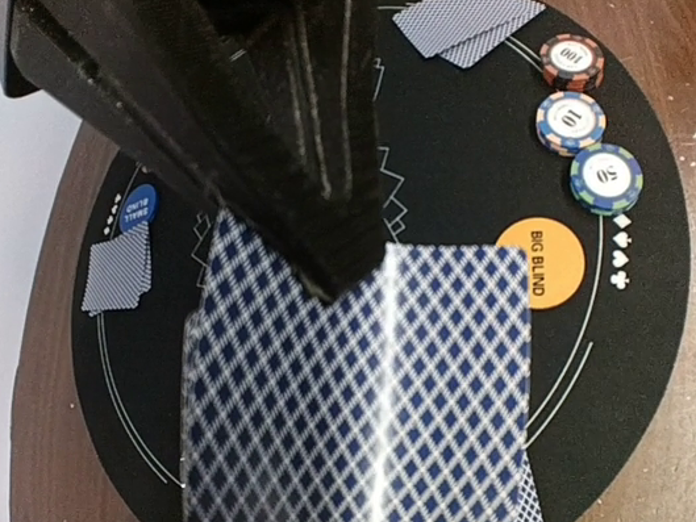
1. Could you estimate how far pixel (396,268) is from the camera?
77 mm
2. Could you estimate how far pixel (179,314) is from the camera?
301 mm
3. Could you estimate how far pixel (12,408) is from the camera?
379 mm
